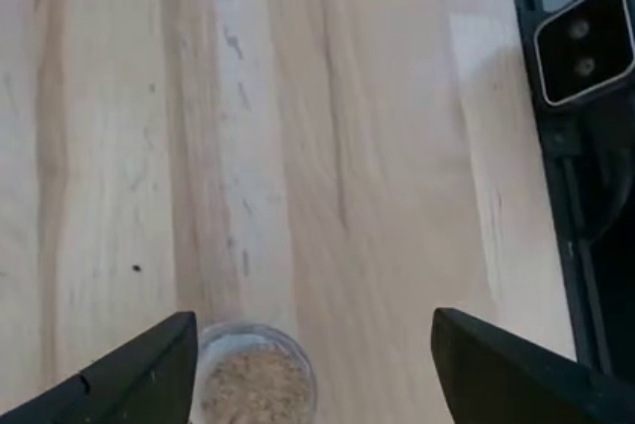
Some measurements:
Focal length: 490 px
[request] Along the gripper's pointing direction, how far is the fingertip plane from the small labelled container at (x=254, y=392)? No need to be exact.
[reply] 0.01 m
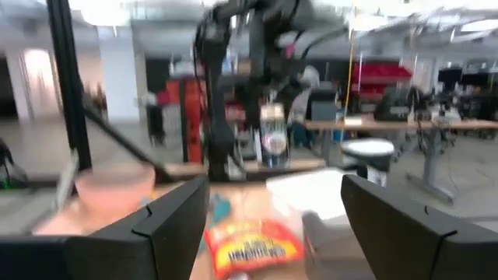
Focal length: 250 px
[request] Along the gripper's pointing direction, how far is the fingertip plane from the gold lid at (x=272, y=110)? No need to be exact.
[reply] 0.35 m
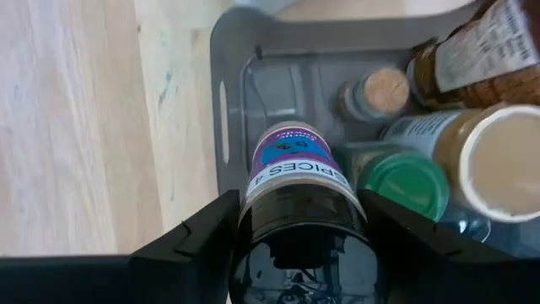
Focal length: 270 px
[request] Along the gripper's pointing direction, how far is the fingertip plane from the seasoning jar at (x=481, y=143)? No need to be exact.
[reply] 0.03 m
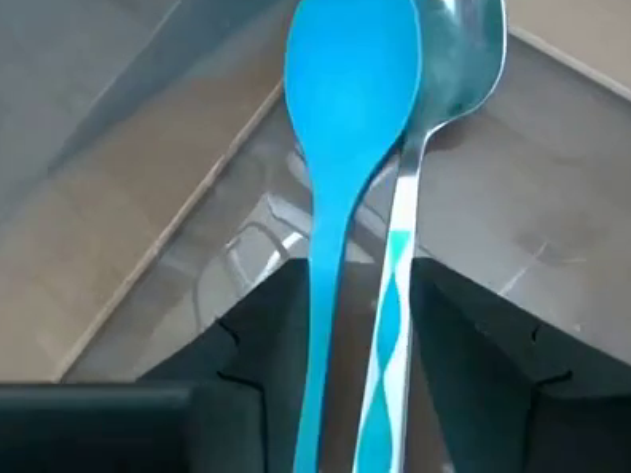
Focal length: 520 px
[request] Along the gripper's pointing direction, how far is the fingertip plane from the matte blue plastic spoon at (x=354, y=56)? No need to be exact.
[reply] 0.04 m
